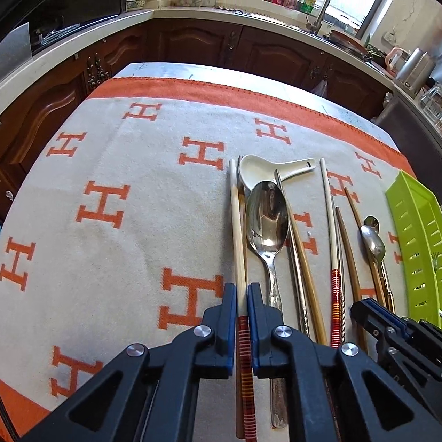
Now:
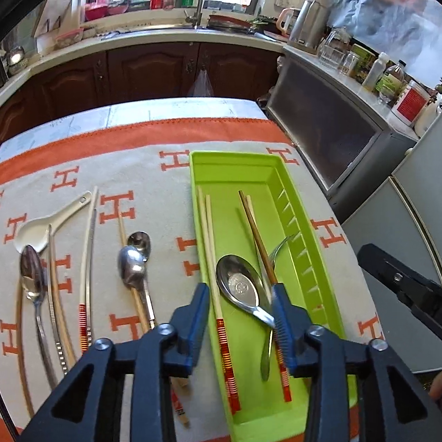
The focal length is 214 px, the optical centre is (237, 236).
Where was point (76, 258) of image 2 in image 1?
[317, 219]
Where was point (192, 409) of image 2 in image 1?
hidden
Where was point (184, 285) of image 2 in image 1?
[396, 269]
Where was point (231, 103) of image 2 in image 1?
[376, 129]
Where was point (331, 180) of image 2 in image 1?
hidden
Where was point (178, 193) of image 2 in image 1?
[379, 195]
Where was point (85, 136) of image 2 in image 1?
[274, 99]
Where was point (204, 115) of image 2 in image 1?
[365, 131]
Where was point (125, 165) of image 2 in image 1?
[334, 149]
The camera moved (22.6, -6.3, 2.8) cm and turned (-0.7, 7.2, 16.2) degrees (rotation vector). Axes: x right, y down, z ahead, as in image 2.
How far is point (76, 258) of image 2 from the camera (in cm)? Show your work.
In image 1: (317, 219)
Lens distortion: too large to triangulate
Depth by eye ≈ 18.7 cm
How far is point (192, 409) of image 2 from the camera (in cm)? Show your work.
In image 1: hidden, so can't triangulate
Depth by eye ≈ 14.5 cm
